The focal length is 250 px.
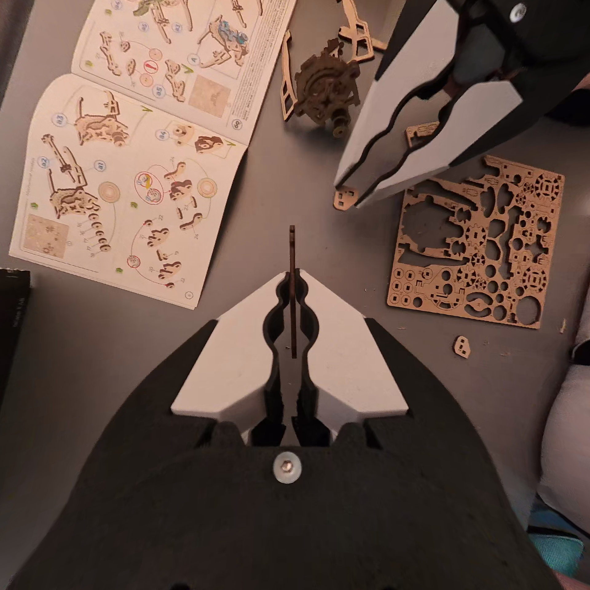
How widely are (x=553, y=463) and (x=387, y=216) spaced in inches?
11.79

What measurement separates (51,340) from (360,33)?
13.33 inches

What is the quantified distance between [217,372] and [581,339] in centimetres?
38.8

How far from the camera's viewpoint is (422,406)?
0.214 ft

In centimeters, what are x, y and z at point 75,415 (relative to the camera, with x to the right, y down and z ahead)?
(-17.7, 9.7, 19.9)

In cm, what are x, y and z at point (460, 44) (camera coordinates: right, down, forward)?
(9.6, -14.6, 14.4)

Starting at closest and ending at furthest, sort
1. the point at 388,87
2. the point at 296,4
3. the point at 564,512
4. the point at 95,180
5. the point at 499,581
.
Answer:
the point at 499,581 → the point at 388,87 → the point at 95,180 → the point at 296,4 → the point at 564,512

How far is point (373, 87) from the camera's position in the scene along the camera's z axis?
0.490ft

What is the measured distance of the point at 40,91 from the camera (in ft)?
0.62

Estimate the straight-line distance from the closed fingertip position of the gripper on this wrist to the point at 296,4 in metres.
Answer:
0.25

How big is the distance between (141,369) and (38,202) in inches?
5.78

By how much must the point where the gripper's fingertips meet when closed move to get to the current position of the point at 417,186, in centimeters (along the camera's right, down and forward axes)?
(12.0, -9.1, 8.8)

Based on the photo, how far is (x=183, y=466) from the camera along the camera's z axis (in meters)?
0.05

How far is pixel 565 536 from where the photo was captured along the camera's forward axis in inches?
16.40

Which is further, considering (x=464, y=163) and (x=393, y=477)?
(x=464, y=163)

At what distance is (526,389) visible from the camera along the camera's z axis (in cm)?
26.8

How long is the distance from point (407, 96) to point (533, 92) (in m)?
0.06

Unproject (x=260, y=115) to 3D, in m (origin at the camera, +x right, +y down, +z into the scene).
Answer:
(-0.031, -0.158, 0.218)

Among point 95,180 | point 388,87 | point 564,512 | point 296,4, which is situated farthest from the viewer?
point 564,512

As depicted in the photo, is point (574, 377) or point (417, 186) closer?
point (417, 186)

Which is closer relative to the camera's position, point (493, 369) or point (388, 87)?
point (388, 87)

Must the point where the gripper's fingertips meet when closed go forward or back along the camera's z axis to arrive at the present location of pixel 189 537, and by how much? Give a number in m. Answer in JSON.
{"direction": "back", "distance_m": 0.111}

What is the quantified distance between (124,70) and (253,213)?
0.479 ft

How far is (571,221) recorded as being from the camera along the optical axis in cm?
27.1

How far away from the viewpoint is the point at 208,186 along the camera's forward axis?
19.6cm

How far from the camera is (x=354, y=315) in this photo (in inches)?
3.81

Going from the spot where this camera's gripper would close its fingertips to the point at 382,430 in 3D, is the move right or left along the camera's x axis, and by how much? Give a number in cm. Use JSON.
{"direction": "right", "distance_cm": 2.2}
